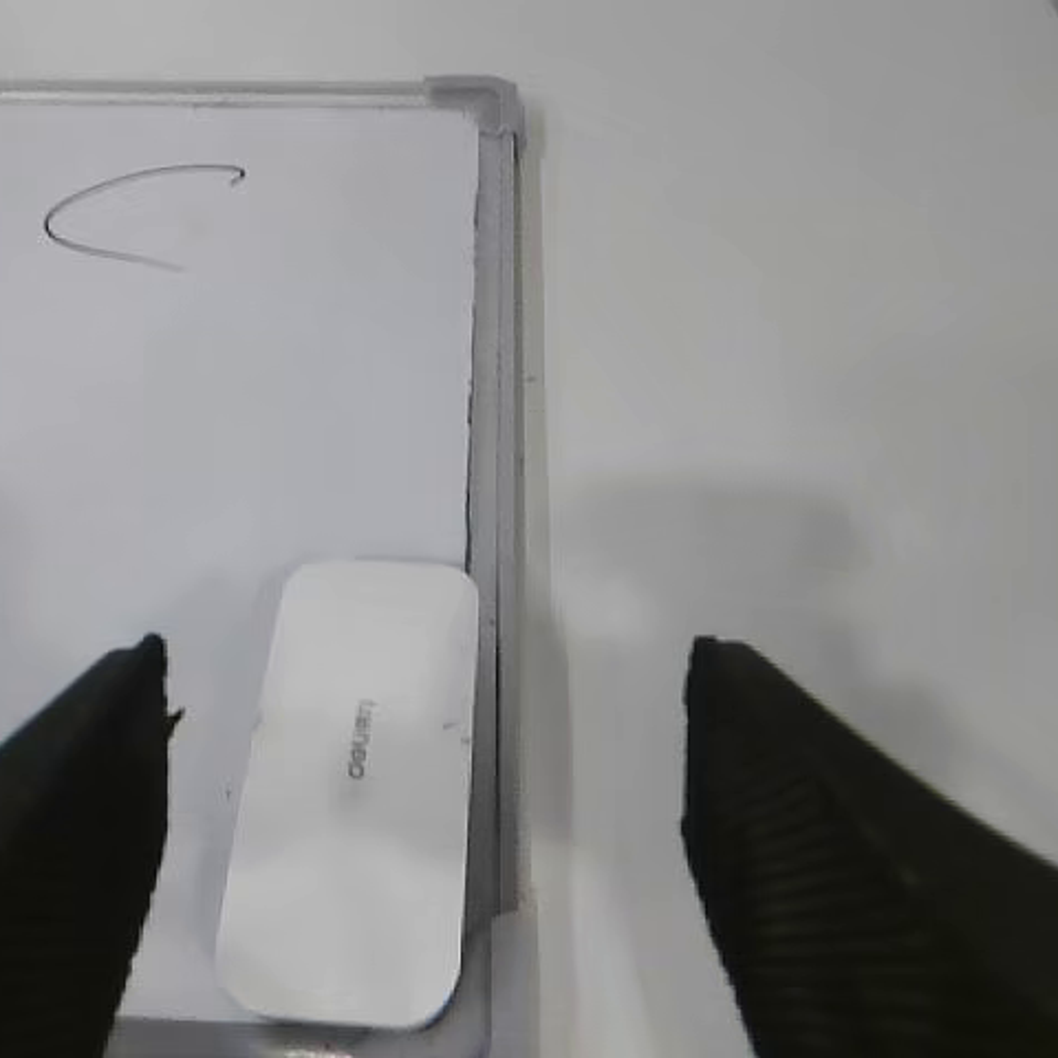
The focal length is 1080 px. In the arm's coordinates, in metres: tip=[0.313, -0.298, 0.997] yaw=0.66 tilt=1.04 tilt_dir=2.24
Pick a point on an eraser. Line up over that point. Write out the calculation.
Eraser: at (351, 792)
Spot straight below the gripper: (418, 1012)
Gap right in the image ≈ -0.018 m
Gap up in the image ≈ 0.053 m
Image right, in the arm's axes = (cos(yaw), sin(yaw)) = (cos(0.66), sin(0.66)) = (0.790, 0.613)
Image up, in the arm's axes = (-sin(yaw), cos(yaw)) = (-0.613, 0.790)
Move = gap right · image right + gap up · image up = -0.018 · (0.790, 0.613) + 0.053 · (-0.613, 0.790) = (-0.047, 0.031) m
Target = tip + move = (0.313, -0.298) + (-0.047, 0.031) = (0.266, -0.267) m
Length of the move = √((-0.047)² + 0.031²) = 0.056 m
Lined up already (within 0.02 m)? 0.056 ≥ 0.02, so no
